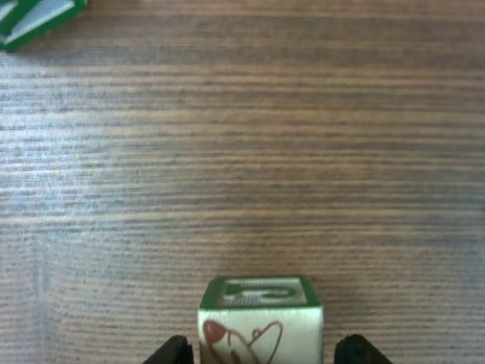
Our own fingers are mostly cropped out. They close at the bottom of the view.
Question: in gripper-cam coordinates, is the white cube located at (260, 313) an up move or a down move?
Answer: up

